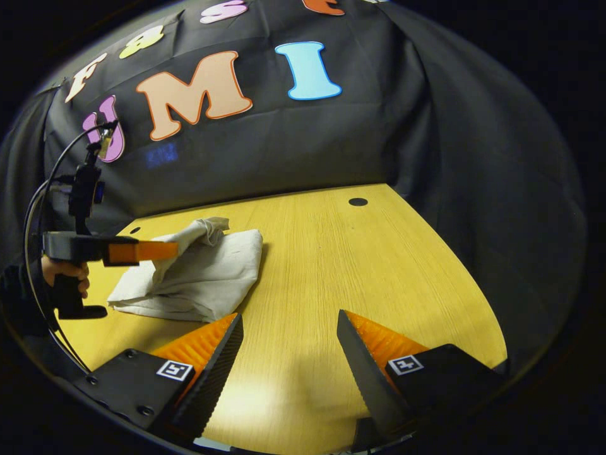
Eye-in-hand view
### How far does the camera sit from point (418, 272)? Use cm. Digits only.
30.6

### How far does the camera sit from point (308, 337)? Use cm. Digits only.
23.7

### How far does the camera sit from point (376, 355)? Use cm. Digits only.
8.3

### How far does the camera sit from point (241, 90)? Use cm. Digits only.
43.9

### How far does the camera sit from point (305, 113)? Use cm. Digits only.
51.8

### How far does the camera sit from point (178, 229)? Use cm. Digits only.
57.0

